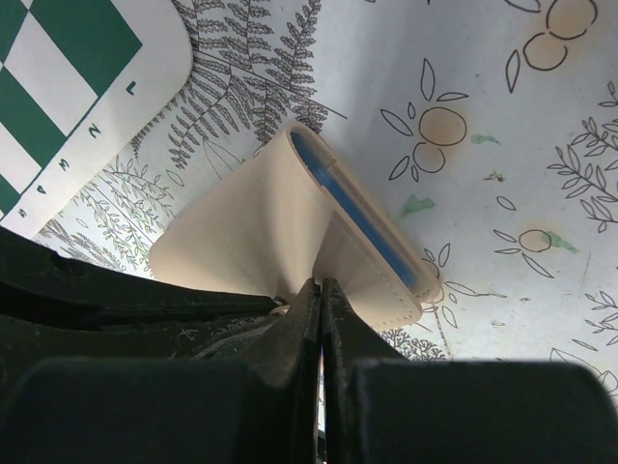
- pixel (x=497, y=291) distance from pixel (x=267, y=177) (millimetres): 84
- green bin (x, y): Not in view.
- pixel (x=264, y=150) distance from lens (millimetres): 138
- shallower of the board and pixel (x=225, y=101): pixel (x=225, y=101)
